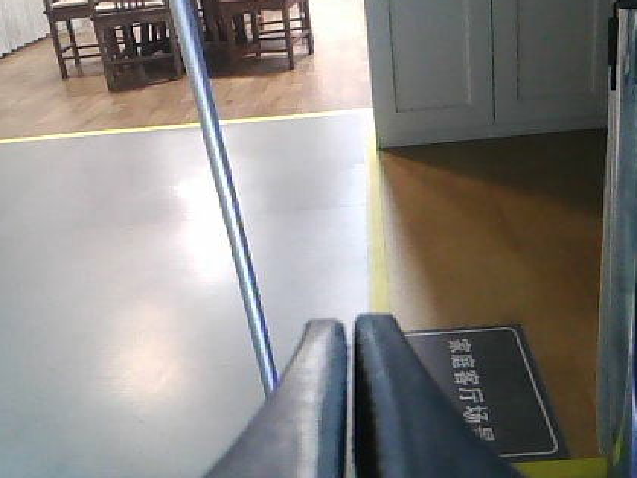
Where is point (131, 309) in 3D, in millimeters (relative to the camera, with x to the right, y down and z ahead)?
(-499, 187, 2060)

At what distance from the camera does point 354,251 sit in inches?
88.76

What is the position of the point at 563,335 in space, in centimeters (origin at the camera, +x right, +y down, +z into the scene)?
(56.6, 22.3, 174.8)

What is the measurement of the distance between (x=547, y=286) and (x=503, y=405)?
0.470m

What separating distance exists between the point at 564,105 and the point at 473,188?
0.613 m

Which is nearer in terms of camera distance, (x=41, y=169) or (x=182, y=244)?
(x=182, y=244)

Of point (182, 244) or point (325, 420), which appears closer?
point (325, 420)

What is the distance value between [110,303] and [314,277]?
560 millimetres

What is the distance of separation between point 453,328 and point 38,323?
1084 millimetres

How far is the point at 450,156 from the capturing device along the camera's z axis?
9.205 ft

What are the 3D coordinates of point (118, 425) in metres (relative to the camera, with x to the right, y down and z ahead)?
(-0.420, 0.389, 1.641)

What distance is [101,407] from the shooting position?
170.6 centimetres

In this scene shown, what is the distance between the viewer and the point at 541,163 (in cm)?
260.4

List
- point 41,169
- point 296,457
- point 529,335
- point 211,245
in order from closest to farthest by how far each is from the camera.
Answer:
1. point 296,457
2. point 529,335
3. point 211,245
4. point 41,169

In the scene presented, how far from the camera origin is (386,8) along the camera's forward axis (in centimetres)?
268.9

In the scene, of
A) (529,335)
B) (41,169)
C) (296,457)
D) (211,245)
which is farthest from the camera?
(41,169)

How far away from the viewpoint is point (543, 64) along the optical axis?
2743mm

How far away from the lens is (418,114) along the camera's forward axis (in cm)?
289.7

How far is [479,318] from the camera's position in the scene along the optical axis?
1859 millimetres

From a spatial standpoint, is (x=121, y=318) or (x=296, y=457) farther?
(x=121, y=318)

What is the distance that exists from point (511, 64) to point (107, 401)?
1867 mm

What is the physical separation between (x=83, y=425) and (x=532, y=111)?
6.504 feet

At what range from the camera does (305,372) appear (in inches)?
3.91
